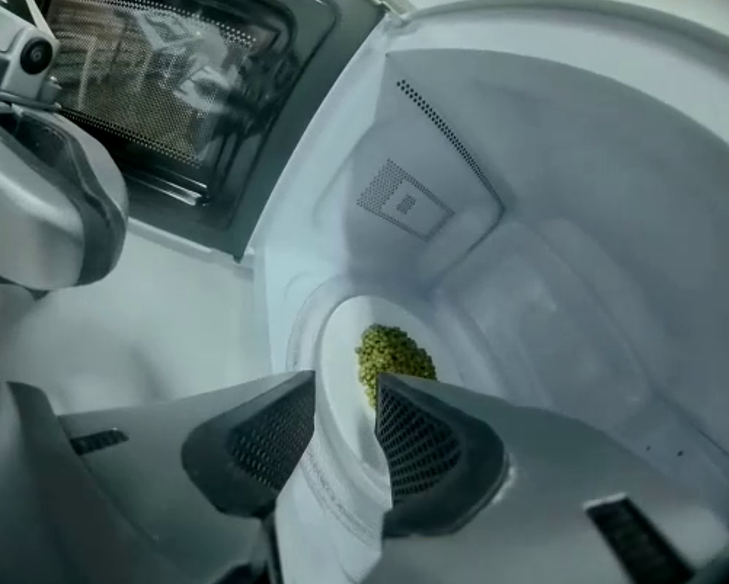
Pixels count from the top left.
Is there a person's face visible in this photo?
No, there is no person's face in view.
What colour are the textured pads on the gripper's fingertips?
Dark grey or black
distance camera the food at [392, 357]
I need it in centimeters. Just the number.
16.5
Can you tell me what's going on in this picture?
A gripper with two textured fingers reaches into an open microwave, where a pile of small green pieces of food sits on a white plate.
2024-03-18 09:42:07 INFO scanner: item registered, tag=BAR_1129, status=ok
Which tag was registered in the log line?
The registered tag was BAR_1129.
